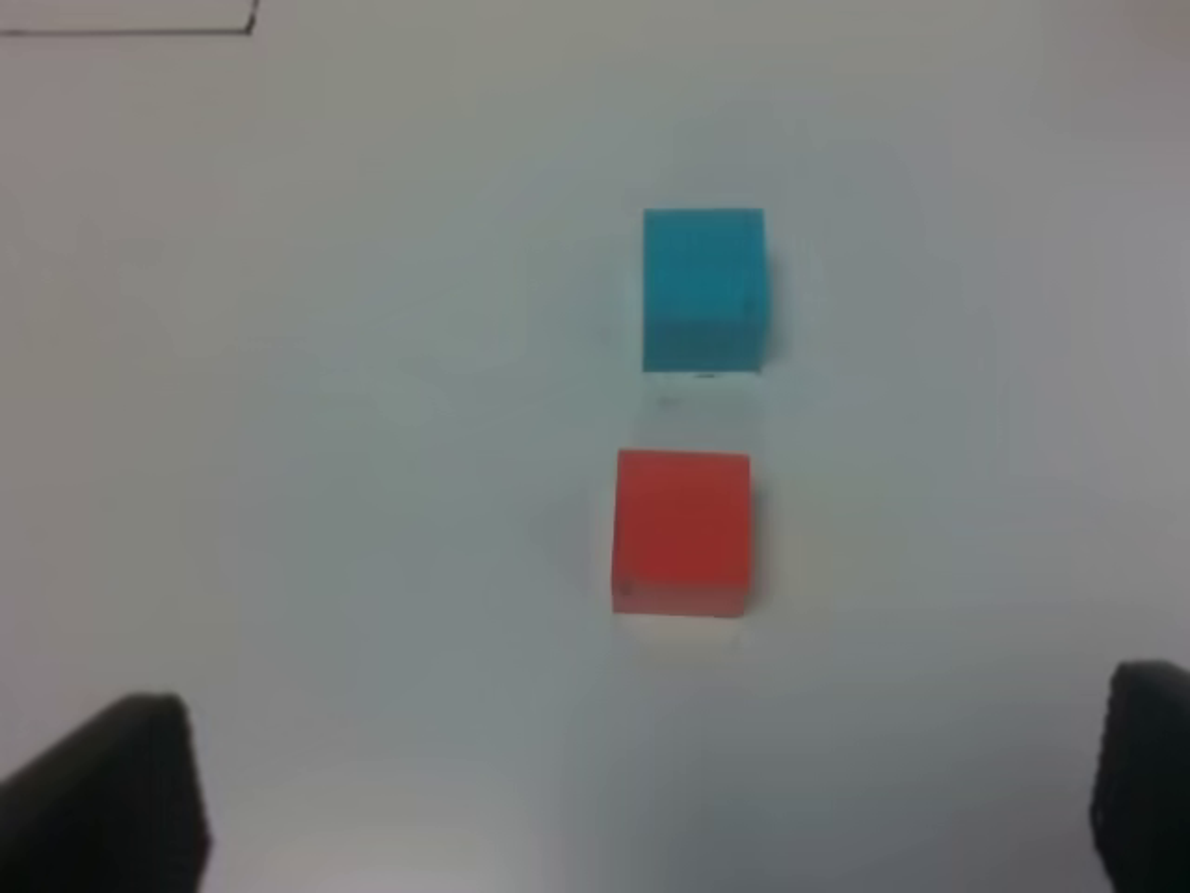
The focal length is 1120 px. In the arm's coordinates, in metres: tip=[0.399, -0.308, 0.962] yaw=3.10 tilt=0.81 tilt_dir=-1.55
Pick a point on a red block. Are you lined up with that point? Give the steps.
Red block: pixel (683, 503)
Spot straight below the gripper: (656, 869)
Gap right in the image ≈ 0.012 m
Gap up in the image ≈ 0.097 m
Image right, in the arm's axes = (cos(yaw), sin(yaw)) = (cos(3.10), sin(3.10)) = (-0.999, 0.042)
Image up, in the arm's axes = (-sin(yaw), cos(yaw)) = (-0.042, -0.999)
Move = gap right × image right + gap up × image up = 0.012 × (-0.999, 0.042) + 0.097 × (-0.042, -0.999) = (-0.016, -0.096) m
Goal = tip + move = (0.399, -0.308) + (-0.016, -0.096) = (0.383, -0.404) m
Length of the move = √((-0.016)² + (-0.096)²) = 0.097 m
Lined up (within 0.02 m)? 0.097 ≥ 0.02, so no
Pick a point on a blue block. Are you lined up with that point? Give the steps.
Blue block: pixel (703, 255)
Spot straight below the gripper: (656, 869)
Gap right in the image ≈ 0.022 m
Gap up in the image ≈ 0.180 m
Image right, in the arm's axes = (cos(yaw), sin(yaw)) = (cos(3.10), sin(3.10)) = (-0.999, 0.042)
Image up, in the arm's axes = (-sin(yaw), cos(yaw)) = (-0.042, -0.999)
Move = gap right × image right + gap up × image up = 0.022 × (-0.999, 0.042) + 0.180 × (-0.042, -0.999) = (-0.030, -0.179) m
Goal = tip + move = (0.399, -0.308) + (-0.030, -0.179) = (0.369, -0.487) m
Length of the move = √((-0.030)² + (-0.179)²) = 0.181 m
Lined up (within 0.02 m)? 0.181 ≥ 0.02, so no
